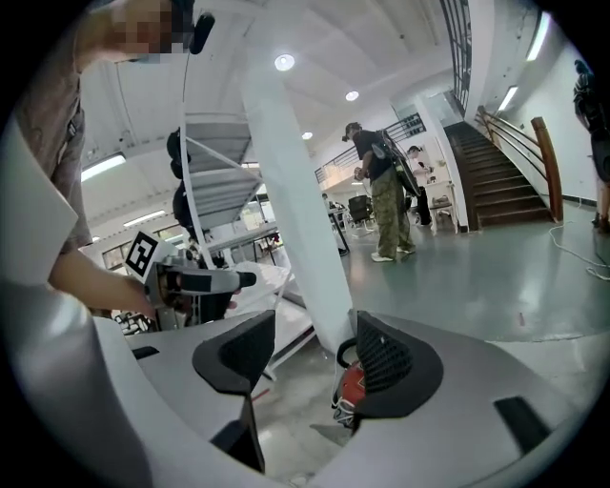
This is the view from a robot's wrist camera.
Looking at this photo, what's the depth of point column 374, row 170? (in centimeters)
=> Point column 374, row 170 lies at roughly 124.5 cm from the camera.
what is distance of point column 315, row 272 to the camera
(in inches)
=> Along the camera's viewing axis, point column 315, row 272 is 28.7 in out.
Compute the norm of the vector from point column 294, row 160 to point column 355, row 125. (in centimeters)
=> Point column 294, row 160 and point column 355, row 125 sit about 126.2 cm from each other.
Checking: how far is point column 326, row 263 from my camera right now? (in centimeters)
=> Point column 326, row 263 appears at a camera distance of 78.2 cm.
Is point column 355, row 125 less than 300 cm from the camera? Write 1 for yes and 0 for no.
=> 1
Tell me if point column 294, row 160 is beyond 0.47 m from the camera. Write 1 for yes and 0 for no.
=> 1
